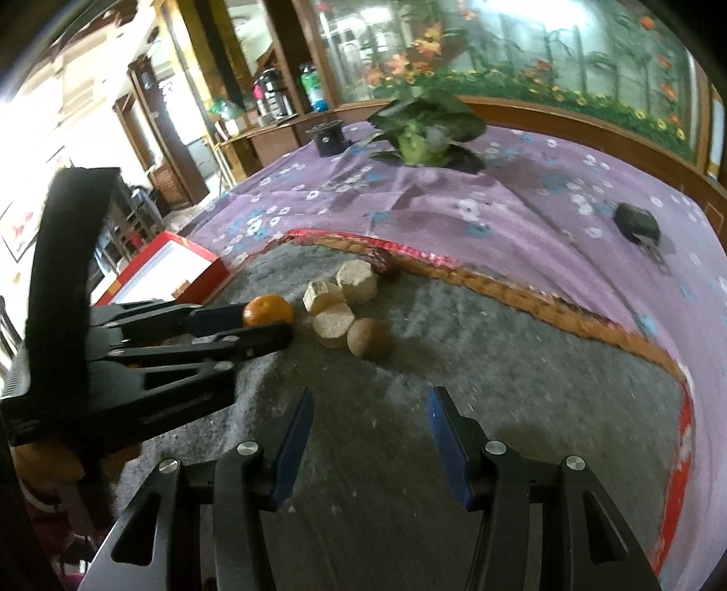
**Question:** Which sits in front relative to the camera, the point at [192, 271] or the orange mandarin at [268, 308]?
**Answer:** orange mandarin at [268, 308]

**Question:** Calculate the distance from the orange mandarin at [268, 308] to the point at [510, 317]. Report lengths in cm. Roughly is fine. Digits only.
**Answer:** 15

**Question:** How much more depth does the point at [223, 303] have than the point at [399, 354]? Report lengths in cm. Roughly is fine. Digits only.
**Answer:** 7

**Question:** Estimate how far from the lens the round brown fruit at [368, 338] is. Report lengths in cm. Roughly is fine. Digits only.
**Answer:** 15

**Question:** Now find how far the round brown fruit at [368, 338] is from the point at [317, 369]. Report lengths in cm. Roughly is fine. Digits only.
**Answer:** 4

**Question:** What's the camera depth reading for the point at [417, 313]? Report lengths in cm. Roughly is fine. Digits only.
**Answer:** 18

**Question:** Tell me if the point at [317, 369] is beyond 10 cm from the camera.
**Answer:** Yes.

